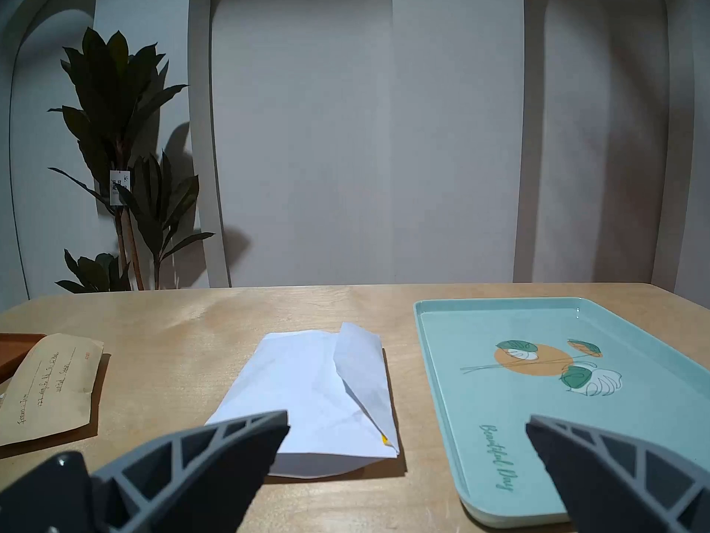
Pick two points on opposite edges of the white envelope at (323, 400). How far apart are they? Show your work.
Physical span ≈ 12.1 cm
Edges: (209, 418), (388, 390)
Span in the image = sqrt((388 - 209)^2 + (418 - 390)^2) = 181 px
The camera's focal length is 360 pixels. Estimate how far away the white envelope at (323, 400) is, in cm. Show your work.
Distance = focal length * physical span / span in the image = 360 * 12.1 / 181 = 24.1 cm
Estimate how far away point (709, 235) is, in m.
1.505
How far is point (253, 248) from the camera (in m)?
1.630
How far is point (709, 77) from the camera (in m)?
1.279
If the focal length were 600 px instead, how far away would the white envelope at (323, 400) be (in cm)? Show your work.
Distance = focal length * physical span / span in the image = 600 * 12.1 / 181 = 40.1 cm
